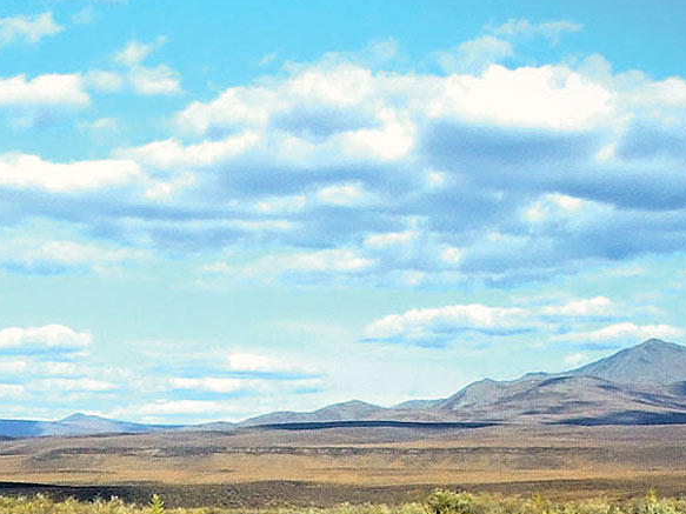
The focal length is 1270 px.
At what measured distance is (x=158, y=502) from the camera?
5426 cm

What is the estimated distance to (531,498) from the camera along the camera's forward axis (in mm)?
69807

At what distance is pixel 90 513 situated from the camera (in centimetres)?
5531

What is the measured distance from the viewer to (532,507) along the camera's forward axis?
63037mm

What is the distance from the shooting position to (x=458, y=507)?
6087 cm
